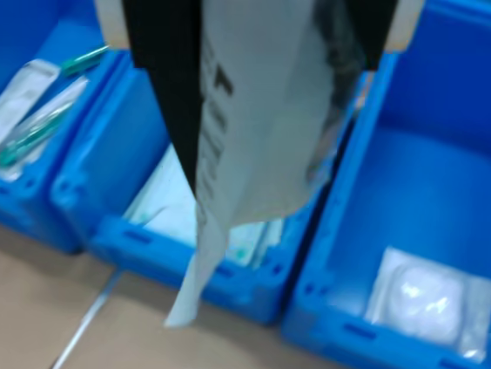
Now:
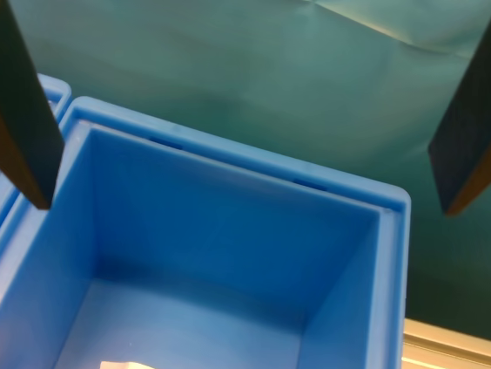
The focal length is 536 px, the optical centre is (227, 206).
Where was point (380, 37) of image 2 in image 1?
out of view
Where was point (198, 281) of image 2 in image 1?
[439, 130]
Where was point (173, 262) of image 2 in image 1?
[427, 113]
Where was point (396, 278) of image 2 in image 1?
out of view
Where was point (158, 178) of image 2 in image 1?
[445, 42]
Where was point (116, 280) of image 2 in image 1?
[379, 128]
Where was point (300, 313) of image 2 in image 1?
out of view
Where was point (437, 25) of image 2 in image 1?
out of view
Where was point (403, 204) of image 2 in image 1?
out of view
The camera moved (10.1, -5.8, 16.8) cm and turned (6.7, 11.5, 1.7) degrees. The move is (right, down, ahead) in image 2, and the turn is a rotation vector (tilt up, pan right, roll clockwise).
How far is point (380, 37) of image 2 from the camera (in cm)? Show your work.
Same point in image 1: out of view, so can't triangulate
Estimated depth ≈ 32.3 cm
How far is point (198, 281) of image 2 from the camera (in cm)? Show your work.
Same point in image 1: (439, 130)
Lens distortion: small
Without the rotation = (439, 130) rotated by (-6.7, -11.5, -1.7) degrees = (320, 191)
Disparity in x = 320 - 198 = 122 px
Pixels from centre = 320 - 227 = 93 px
Depth = (focal length · move right - pixels from centre · move ahead) / disparity = (536 · 10.1 - 93 · 16.8) / 122 = (5413.6 - 1562.4) / 122 = 3851.2 / 122 = 31.6 cm
